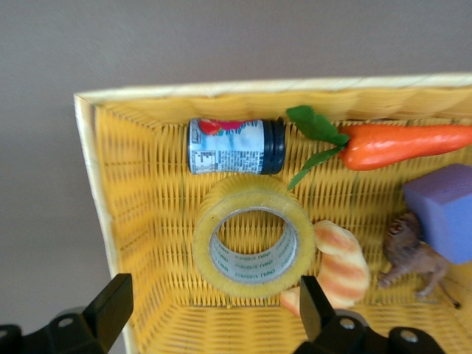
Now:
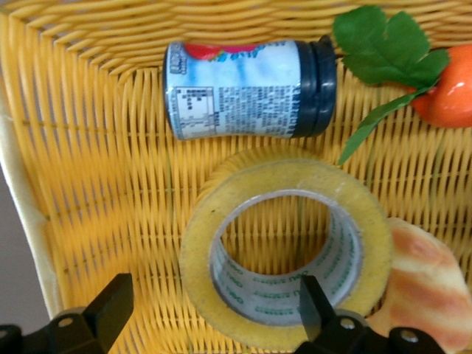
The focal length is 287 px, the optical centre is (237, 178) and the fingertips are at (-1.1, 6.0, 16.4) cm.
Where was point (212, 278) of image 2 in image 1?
[210, 255]
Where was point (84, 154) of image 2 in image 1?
[132, 178]
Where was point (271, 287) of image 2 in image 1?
[246, 262]
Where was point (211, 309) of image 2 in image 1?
[209, 273]
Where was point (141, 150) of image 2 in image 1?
[165, 173]
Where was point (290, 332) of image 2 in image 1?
[255, 288]
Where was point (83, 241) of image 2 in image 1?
[130, 231]
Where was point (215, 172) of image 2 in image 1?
[213, 190]
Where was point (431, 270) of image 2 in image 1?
[342, 253]
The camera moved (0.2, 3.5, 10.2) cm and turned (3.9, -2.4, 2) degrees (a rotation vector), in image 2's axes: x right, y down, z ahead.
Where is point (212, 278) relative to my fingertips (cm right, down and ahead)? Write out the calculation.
Match in image 1: (210, 255)
Lens distortion: small, but the parallax is too slight for a reliable depth
Depth by eye: about 15.3 cm
Right of the camera = (x - centre x) * depth / focal length = (212 - 237) * 15.3 / 287 = -1.3 cm
Down from the camera = (y - centre y) * depth / focal length = (278 - 178) * 15.3 / 287 = 5.3 cm
From the fingertips = (right, down, depth) - fingertips = (-1.3, 5.3, 15.3) - (-1.1, 6.0, 16.4) = (-0.2, -0.7, -1.1) cm
Would closing now pinch that exact spot? yes
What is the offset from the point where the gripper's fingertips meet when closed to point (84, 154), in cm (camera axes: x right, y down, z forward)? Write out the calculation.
Match in image 1: (132, 178)
Lens distortion: small
With the camera's turn undone = (132, 178) rotated by (-3.9, 2.4, -2) degrees = (146, 201)
Disparity in x = 146 - 84 = 62 px
Pixels from centre = 146 - 237 = -91 px
Depth = (focal length * move right - pixels from centre * move ahead) / disparity = (287 * 0.2 - (-91) * 10.2) / 62 = (57.4 - (-928.2)) / 62 = 985.6 / 62 = 15.9 cm
Right of the camera = (x - centre x) * depth / focal length = (84 - 237) * 15.9 / 287 = -8.5 cm
Down from the camera = (y - centre y) * depth / focal length = (154 - 178) * 15.9 / 287 = -1.3 cm
From the fingertips = (right, down, depth) - fingertips = (-8.5, -1.3, 15.9) - (-1.1, 6.0, 16.4) = (-7.4, -7.3, -0.5) cm
Would closing now pinch that exact spot? no
